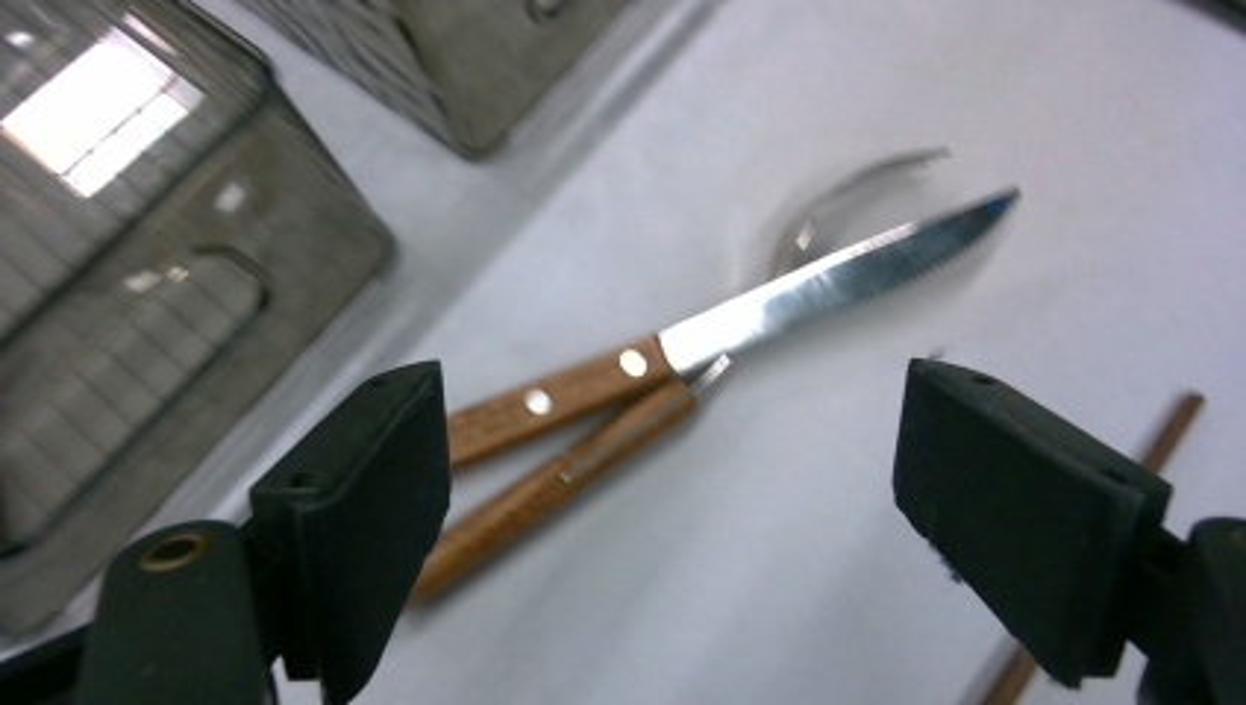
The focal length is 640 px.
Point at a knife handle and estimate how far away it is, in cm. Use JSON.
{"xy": [612, 377], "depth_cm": 17.2}
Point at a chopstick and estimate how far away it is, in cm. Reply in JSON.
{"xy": [1015, 677], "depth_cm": 16.1}
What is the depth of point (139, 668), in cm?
4.8
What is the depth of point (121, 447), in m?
0.15
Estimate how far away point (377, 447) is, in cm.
7.3
